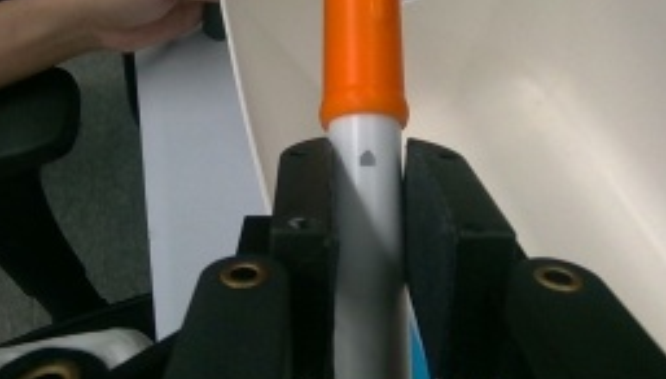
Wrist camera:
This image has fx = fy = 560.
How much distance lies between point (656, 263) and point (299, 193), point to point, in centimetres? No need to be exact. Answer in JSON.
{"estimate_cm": 25}
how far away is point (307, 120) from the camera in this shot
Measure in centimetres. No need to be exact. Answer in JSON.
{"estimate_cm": 30}
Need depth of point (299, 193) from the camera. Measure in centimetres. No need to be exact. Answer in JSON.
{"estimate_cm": 9}
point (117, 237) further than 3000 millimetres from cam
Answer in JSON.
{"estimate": false}
